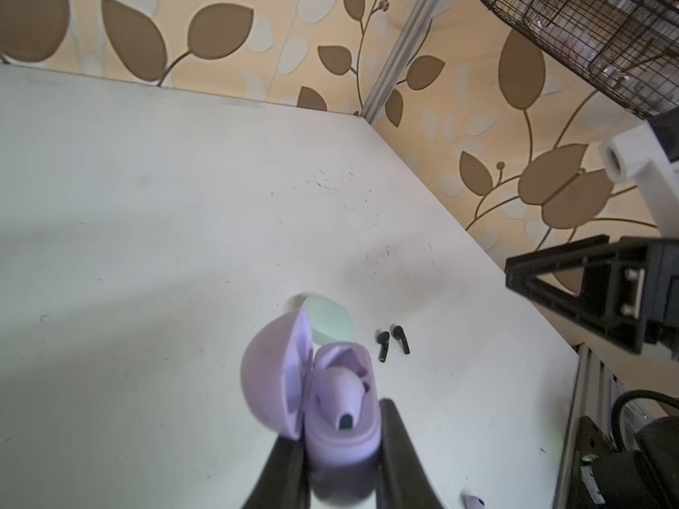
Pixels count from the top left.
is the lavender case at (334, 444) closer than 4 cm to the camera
No.
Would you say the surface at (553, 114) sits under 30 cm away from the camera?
No.
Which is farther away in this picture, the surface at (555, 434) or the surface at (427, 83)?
The surface at (427, 83).
